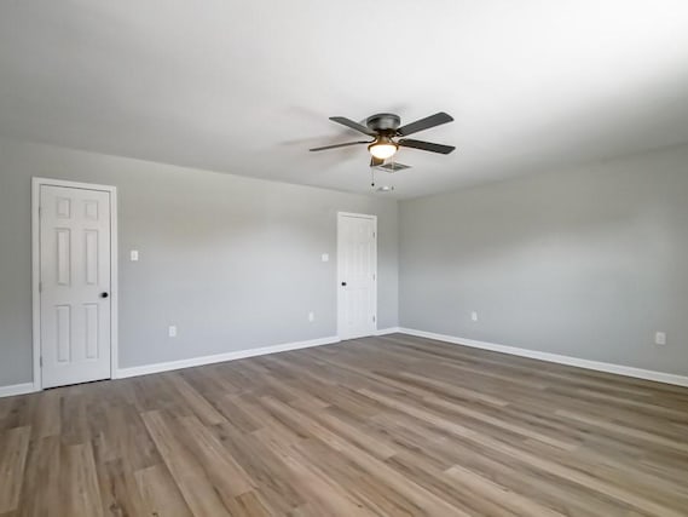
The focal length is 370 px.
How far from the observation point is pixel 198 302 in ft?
15.1

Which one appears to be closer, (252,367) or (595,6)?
(595,6)

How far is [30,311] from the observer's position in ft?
11.7

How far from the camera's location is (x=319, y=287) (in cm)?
581

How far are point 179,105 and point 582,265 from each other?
4.74m

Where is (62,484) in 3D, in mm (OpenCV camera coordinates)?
(-1604, 1286, 2025)

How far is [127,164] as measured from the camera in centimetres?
411

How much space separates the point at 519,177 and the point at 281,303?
3789 millimetres

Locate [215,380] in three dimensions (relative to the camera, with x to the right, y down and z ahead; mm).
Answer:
(-1400, 1329, 3947)

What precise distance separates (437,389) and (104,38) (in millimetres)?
3805

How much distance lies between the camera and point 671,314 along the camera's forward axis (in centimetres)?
401

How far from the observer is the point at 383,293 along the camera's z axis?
6716mm

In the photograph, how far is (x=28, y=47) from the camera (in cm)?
201

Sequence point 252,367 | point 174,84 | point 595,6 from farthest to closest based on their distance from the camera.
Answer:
point 252,367 > point 174,84 > point 595,6

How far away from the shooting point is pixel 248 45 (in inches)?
81.0

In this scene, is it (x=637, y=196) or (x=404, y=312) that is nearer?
(x=637, y=196)

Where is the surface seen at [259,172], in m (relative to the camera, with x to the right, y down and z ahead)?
(-1.11, -1.12, 4.77)

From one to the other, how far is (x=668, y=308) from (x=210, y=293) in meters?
5.18

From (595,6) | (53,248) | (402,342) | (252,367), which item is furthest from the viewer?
(402,342)

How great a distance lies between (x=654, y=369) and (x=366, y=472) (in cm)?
371

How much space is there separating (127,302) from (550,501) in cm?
421

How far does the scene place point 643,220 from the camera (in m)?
4.19
